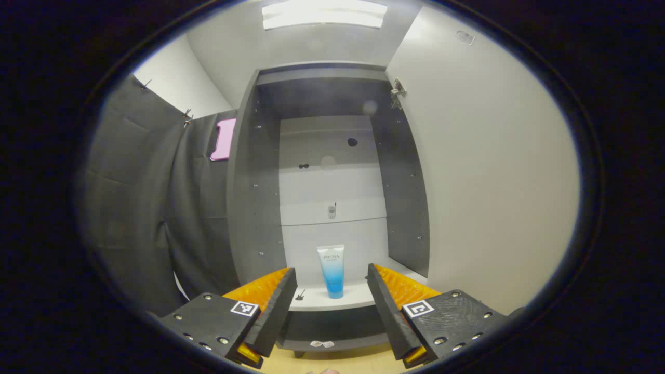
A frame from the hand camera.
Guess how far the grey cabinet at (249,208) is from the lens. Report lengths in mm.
317

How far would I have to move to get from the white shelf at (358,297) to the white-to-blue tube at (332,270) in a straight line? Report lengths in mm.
95

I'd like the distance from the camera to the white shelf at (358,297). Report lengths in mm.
276

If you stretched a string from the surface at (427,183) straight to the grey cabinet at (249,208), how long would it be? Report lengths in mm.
376

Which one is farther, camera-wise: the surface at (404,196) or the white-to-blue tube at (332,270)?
surface at (404,196)

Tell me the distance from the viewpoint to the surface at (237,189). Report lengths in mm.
272

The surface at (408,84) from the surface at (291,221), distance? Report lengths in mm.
585

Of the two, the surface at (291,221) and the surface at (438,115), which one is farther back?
surface at (291,221)

